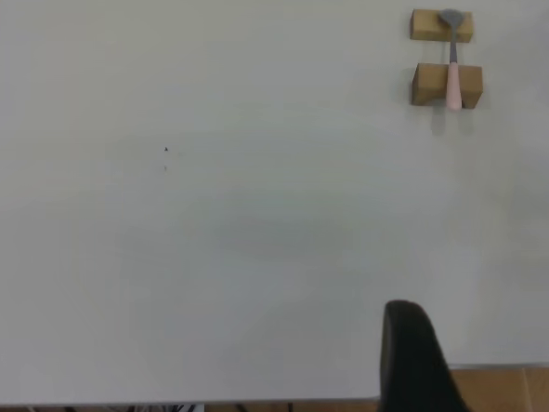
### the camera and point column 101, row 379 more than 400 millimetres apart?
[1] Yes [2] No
[1] Yes

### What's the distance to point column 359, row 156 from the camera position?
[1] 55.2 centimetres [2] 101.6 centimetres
[1] 55.2 centimetres

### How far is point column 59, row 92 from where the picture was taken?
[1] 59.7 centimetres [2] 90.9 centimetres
[1] 59.7 centimetres

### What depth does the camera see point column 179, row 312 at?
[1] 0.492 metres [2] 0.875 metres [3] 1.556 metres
[1] 0.492 metres

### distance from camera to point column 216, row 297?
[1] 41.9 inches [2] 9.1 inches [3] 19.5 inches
[3] 19.5 inches

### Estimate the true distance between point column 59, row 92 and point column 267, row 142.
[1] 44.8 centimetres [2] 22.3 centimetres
[2] 22.3 centimetres

